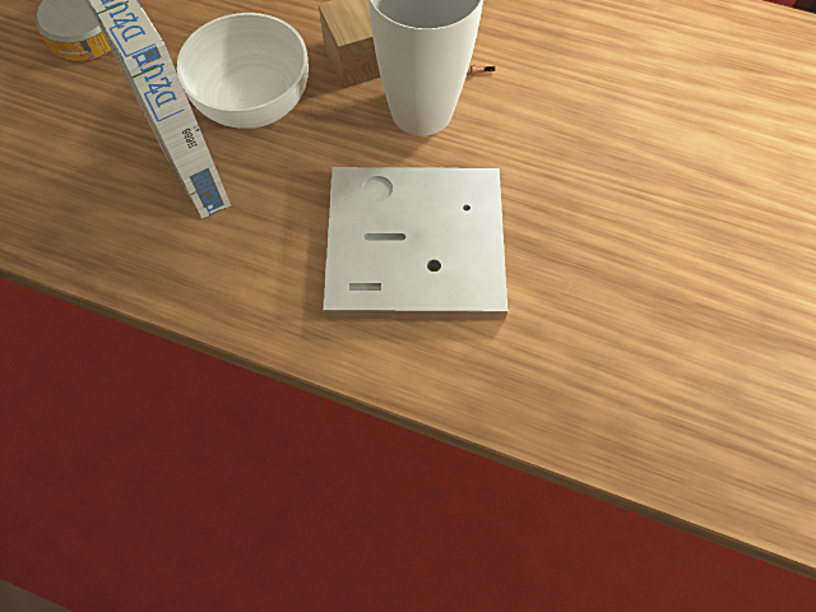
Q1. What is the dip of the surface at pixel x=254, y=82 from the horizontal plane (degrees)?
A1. 0

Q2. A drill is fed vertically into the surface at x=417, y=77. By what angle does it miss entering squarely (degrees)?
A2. 85

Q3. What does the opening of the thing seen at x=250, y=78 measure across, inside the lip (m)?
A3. 0.12

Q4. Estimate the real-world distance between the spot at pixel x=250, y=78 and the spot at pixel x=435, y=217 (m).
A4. 0.27

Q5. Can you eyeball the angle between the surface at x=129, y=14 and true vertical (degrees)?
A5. 90

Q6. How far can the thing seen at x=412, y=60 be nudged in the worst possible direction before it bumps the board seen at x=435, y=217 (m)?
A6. 0.05

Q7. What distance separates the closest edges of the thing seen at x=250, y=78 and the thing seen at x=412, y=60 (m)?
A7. 0.07

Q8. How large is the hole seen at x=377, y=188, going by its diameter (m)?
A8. 0.03

